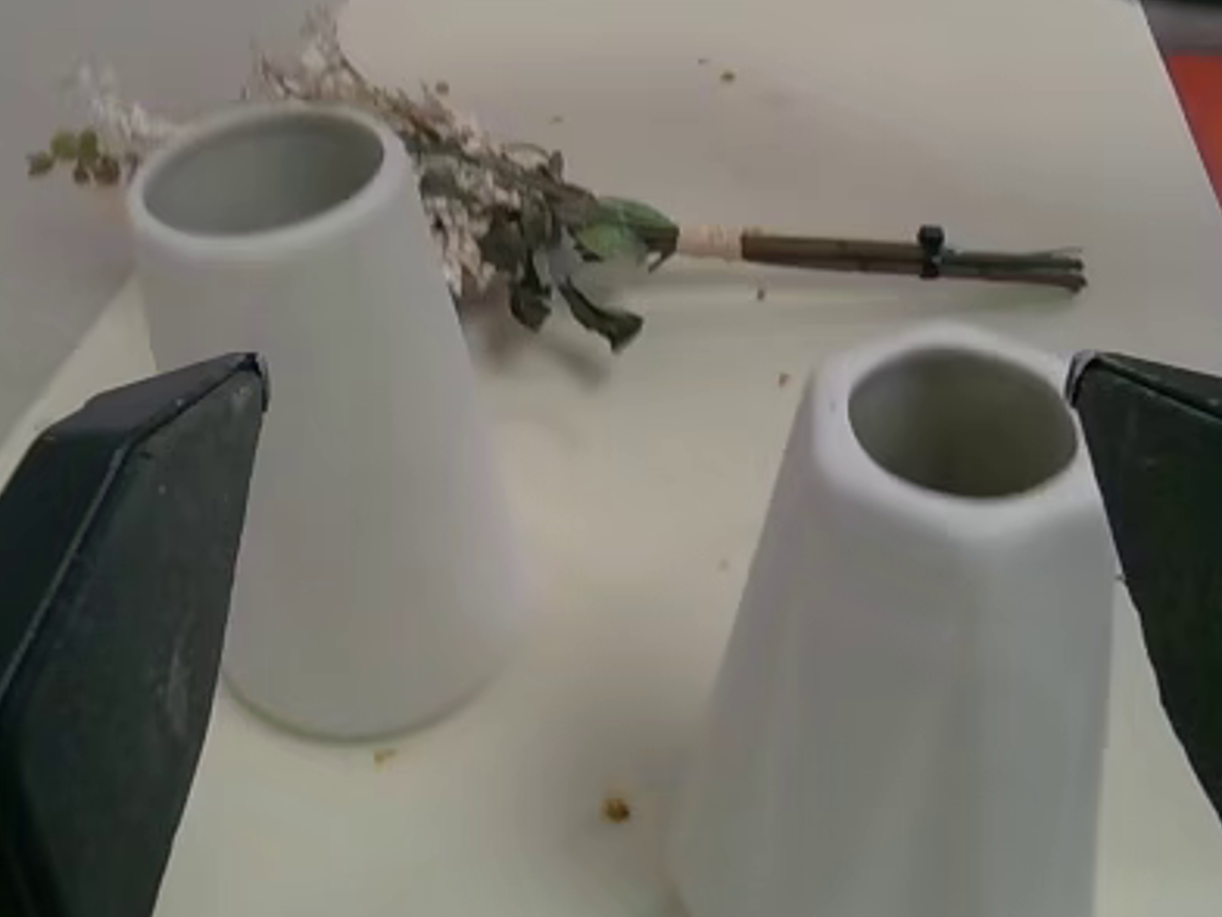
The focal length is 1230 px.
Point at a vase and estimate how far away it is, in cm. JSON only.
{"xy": [282, 238], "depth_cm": 22.3}
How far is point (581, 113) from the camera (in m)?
0.515
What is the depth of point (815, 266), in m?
0.410
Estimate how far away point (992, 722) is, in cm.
16.6
